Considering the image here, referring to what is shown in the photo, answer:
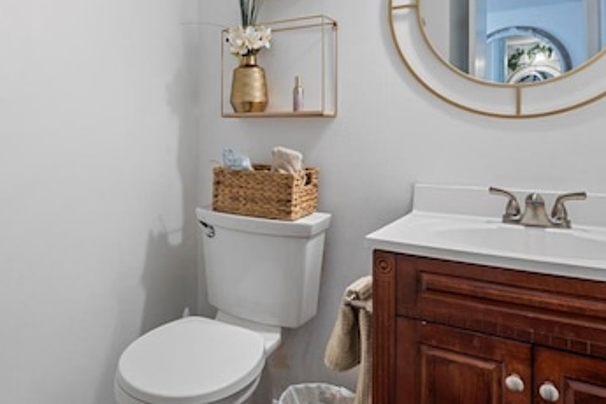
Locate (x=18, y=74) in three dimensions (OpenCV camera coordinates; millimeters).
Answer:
(-853, -378, 1277)

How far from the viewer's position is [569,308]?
43.7 inches

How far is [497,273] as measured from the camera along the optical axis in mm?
1154

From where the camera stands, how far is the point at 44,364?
146 centimetres

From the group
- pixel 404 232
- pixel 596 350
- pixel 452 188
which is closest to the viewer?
pixel 596 350

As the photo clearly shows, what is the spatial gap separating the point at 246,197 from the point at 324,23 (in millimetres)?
716

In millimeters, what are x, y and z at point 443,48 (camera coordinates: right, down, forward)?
(447, -512, 1617)

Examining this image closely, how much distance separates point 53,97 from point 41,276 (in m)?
0.57

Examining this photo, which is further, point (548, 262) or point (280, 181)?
point (280, 181)

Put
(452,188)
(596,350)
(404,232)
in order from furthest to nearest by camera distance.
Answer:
(452,188), (404,232), (596,350)

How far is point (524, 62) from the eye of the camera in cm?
155

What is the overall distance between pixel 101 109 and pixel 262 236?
0.72 metres

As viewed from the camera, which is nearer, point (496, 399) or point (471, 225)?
point (496, 399)

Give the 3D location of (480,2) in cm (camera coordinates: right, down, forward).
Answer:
(56, -65, 159)

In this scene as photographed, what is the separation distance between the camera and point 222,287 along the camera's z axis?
1.76 m

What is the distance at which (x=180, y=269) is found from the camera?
2051 millimetres

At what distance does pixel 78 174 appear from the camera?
59.8 inches

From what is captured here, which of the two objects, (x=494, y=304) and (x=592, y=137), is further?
(x=592, y=137)

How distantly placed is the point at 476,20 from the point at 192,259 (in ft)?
4.74

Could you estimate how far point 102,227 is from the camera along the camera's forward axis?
1.63m

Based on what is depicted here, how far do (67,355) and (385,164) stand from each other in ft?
4.09

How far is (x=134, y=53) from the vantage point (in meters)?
1.69

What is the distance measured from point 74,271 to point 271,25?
3.87ft
